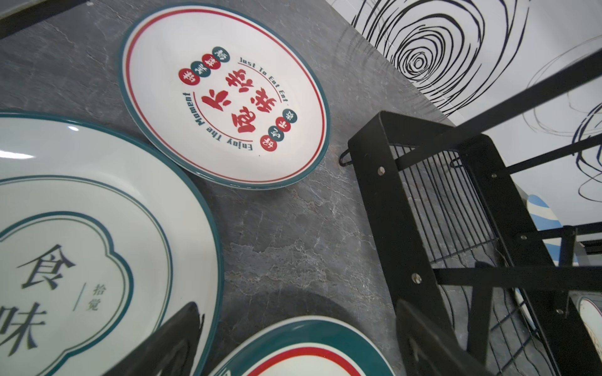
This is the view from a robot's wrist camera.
The depth of the spot at (509,297) is thirty-four centimetres.
The camera is separated from the spot at (199,149) by nineteen centimetres.
The spot at (531,179) lies at a distance from the spot at (274,229) of about seventy-two centimetres.
Of the spot at (345,120) and the spot at (531,179), the shallower in depth is the spot at (345,120).
